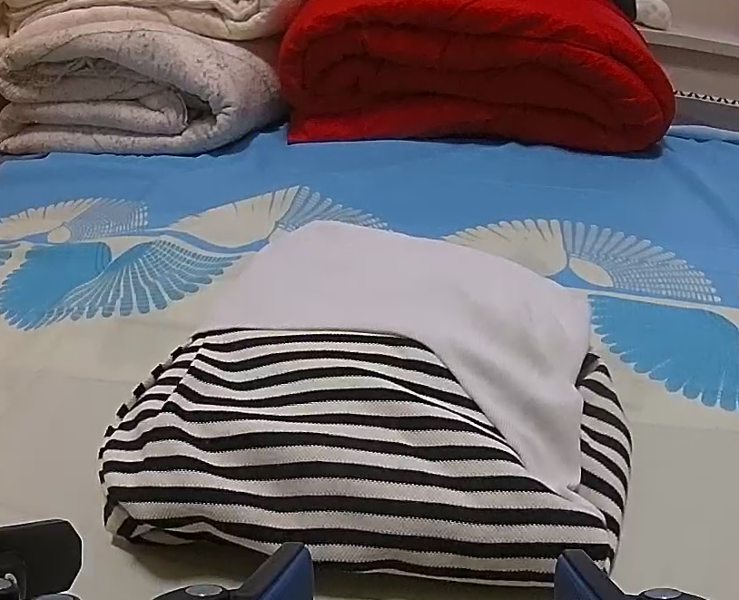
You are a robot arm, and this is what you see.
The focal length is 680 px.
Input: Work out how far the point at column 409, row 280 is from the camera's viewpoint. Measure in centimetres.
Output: About 42.3 cm from the camera.
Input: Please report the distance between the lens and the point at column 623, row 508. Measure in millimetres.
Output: Around 330 mm.
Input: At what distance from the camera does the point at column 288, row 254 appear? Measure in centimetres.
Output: 46.4 cm, roughly.
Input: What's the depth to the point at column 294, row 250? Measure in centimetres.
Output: Approximately 46.9 cm.
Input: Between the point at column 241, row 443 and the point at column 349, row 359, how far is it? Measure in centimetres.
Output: 7.6 cm or so.
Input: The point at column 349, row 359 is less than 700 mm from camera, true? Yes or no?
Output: Yes
